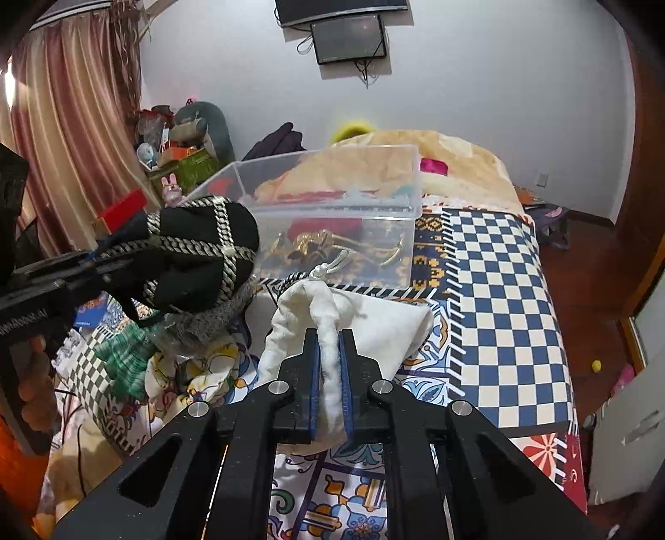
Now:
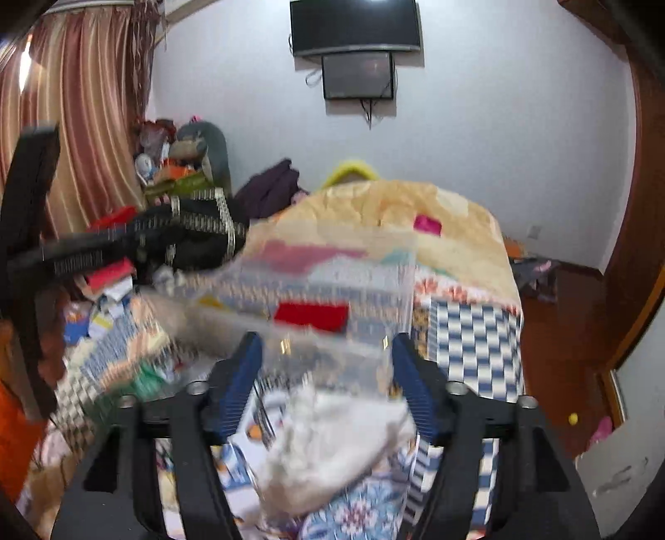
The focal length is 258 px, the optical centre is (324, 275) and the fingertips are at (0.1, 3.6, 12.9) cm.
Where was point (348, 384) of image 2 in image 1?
[368, 281]
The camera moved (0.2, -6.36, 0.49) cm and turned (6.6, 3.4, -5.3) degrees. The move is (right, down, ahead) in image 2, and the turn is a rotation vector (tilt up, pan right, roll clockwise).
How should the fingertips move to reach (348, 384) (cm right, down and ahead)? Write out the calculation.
Match in image 1: (368, 281)
Lens distortion: too large to triangulate
Depth by eye: about 19.5 cm
Right of the camera: about 1.9 cm
Down from the camera: about 8.8 cm
From the fingertips = (right, down, depth) - fingertips = (1.9, 8.8, 19.5) - (0.1, 3.6, 12.9) = (1.8, 5.2, 6.6) cm
Between the fingers? no
